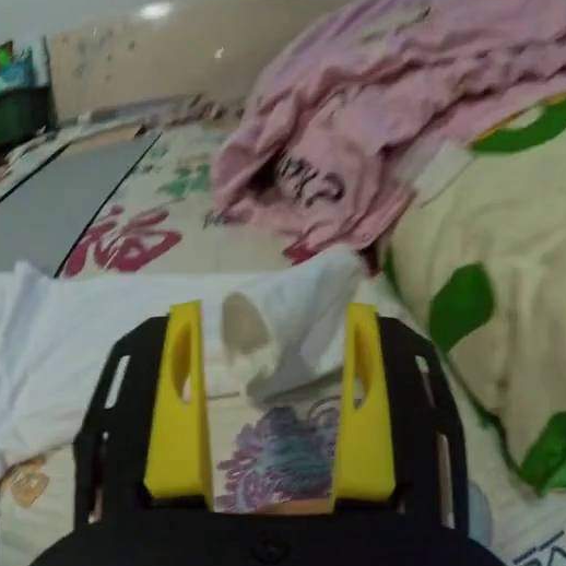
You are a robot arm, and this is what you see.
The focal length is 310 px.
Operator: How far apart, point to point, are point column 220, row 251 and point column 451, row 105 in metres? Answer in JSON.
Robot: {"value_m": 0.468}
Operator: Give me the range from the camera to point column 522, row 285. [metres] Answer in JSON.
Robot: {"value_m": 0.249}
Operator: I'd like to know the distance between point column 522, row 285 and point column 488, row 372. [metres] Answer in JSON.
Robot: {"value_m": 0.104}
Operator: How far is point column 187, row 40 from where the picture was taken in metres? Answer in JSON.
Robot: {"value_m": 1.895}
Operator: Nearer to camera: point column 451, row 105, or point column 40, row 284? Answer in JSON.
Robot: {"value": "point column 451, row 105"}
